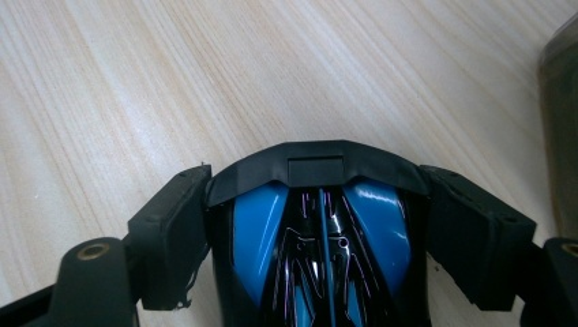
The spot at pixel [19, 86] appears at a camera distance of 131 millimeters.
The scene depth at the spot at pixel [381, 248] is 77 millimeters.
Comparing how far the spot at pixel [86, 206] and the spot at pixel [408, 270] are from the camera, the farther is the spot at pixel [86, 206].
Of the spot at pixel [404, 18] and the spot at pixel [244, 255], nearest the camera position is the spot at pixel [244, 255].
The camera is separated from the spot at pixel [454, 121] by 134 millimeters.
Going straight from the spot at pixel [454, 121] to the spot at pixel [19, 86] covers 196 millimeters.
A straight line from the spot at pixel [408, 270] to the spot at pixel [404, 18] would be 126 millimeters long.
